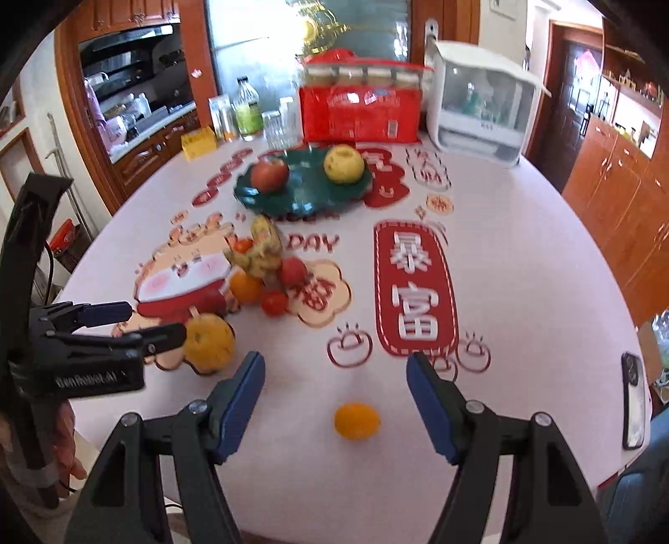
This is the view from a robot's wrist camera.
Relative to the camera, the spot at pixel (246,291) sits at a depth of 25.6 centimetres.
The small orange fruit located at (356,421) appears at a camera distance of 18.2 centimetres.
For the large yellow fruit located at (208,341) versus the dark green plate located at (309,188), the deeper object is the dark green plate.
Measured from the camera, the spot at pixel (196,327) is 20.6 centimetres away.
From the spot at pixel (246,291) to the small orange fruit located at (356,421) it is 16.7 centimetres.
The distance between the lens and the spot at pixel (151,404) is 20.4 centimetres.
